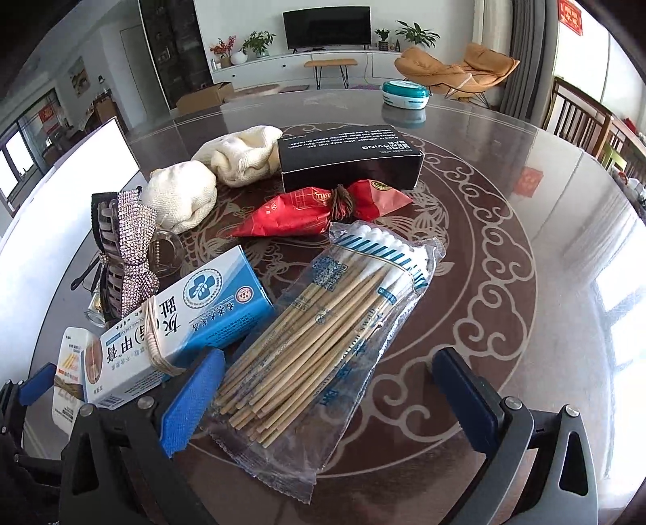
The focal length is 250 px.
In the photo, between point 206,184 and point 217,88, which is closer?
point 206,184

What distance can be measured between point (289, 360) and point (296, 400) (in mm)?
18

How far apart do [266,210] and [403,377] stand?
0.118 m

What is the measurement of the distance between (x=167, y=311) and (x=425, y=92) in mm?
416

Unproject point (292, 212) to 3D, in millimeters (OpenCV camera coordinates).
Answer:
(-21, -39, 144)

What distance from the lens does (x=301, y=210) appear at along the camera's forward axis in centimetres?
14.7

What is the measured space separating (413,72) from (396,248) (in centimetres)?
181.2

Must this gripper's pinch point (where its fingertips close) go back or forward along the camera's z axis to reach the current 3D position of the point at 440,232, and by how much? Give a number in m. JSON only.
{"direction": "forward", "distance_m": 0.031}

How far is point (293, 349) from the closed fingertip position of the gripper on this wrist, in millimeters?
33

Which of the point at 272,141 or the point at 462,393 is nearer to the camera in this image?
the point at 462,393

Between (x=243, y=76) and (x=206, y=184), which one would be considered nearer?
(x=206, y=184)

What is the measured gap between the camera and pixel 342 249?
12.0 centimetres

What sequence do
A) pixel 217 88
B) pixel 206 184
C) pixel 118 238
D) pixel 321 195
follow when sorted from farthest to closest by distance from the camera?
1. pixel 217 88
2. pixel 206 184
3. pixel 321 195
4. pixel 118 238

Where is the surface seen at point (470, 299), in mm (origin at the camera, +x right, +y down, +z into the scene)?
(85, 13, 131)

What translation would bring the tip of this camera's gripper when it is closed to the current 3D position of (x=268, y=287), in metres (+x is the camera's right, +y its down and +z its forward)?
(-0.036, -0.031, 0.016)

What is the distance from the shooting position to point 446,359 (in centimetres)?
9.8

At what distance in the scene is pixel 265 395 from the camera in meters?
0.095

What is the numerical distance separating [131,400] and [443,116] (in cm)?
47.7

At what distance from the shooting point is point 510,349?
4.35 inches

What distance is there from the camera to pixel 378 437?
0.317 feet

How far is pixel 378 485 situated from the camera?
8.3 centimetres

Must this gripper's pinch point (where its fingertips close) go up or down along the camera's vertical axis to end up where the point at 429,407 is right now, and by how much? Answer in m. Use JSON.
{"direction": "down", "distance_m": 0.027}

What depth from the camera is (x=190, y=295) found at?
116 millimetres

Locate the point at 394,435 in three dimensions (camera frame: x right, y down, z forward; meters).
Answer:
(0.032, 0.074, 0.096)

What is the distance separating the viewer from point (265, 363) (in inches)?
3.97

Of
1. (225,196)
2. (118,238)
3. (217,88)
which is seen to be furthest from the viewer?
(217,88)

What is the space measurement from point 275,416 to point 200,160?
8.51 inches
